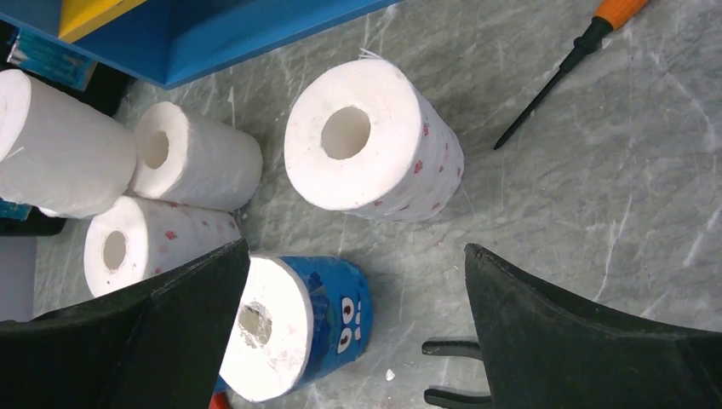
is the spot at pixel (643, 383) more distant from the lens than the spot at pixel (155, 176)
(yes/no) No
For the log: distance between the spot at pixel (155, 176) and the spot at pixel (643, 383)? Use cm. 40.7
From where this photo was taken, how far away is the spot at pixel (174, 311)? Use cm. 9.4
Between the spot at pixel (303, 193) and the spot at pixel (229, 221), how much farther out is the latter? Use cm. 17.4
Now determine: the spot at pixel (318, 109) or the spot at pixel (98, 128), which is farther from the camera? spot at pixel (98, 128)
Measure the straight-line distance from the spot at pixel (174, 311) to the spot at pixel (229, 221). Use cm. 36.6
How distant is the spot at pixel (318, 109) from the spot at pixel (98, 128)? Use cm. 23.8
